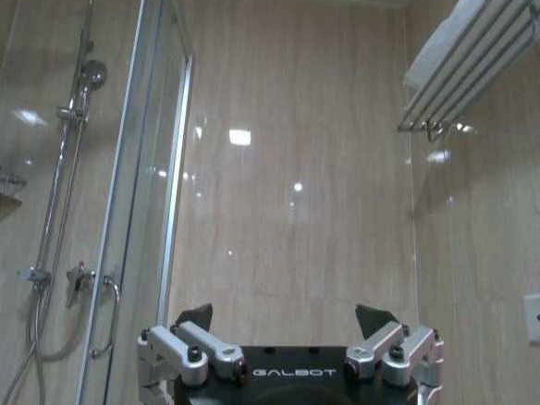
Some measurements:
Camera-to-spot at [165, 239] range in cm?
About 121.6cm.
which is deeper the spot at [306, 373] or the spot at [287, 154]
The spot at [287, 154].
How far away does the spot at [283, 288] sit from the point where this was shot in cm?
About 122.8cm.
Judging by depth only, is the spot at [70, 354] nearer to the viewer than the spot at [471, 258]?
No.
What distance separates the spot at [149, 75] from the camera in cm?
About 99.6cm.
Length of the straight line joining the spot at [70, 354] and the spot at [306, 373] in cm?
About 131.1cm.
